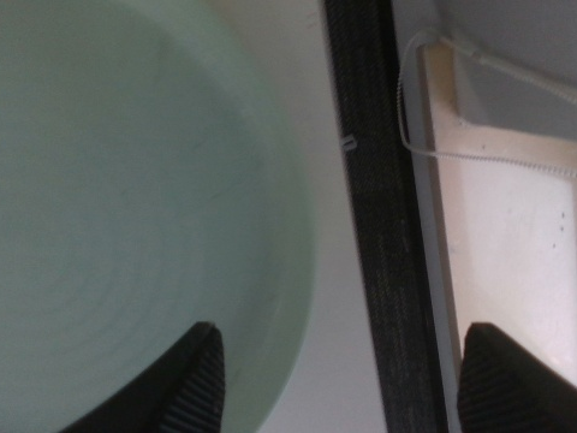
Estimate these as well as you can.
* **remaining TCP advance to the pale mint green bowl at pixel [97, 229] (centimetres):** 6
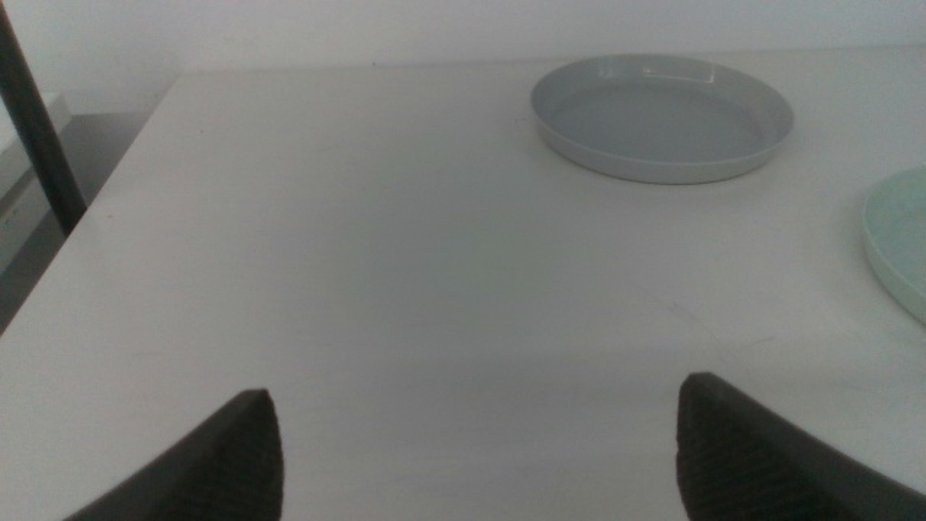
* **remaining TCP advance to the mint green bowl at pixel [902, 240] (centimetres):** 25
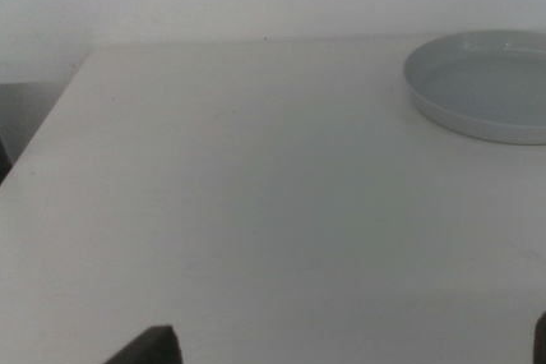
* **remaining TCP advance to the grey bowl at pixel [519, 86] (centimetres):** 40
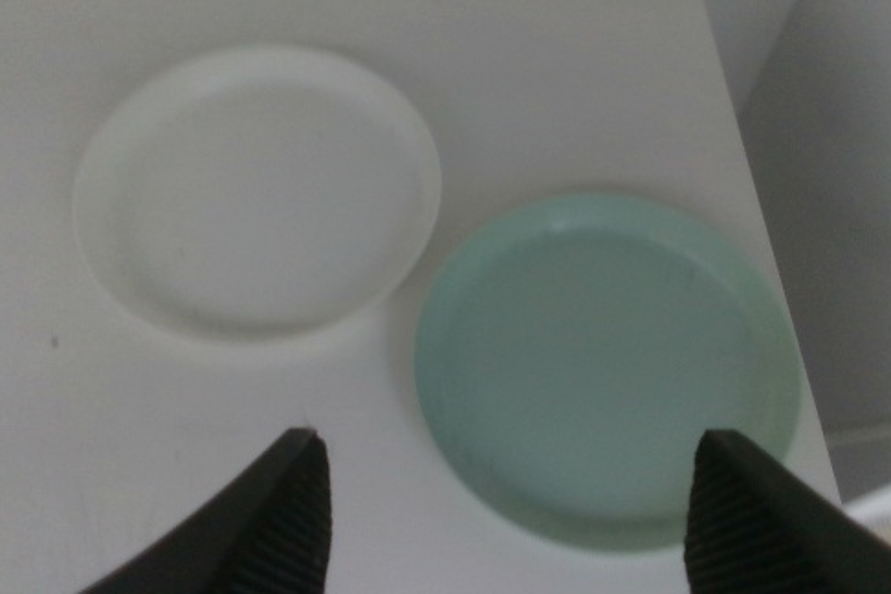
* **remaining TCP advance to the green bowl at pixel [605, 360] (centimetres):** 27
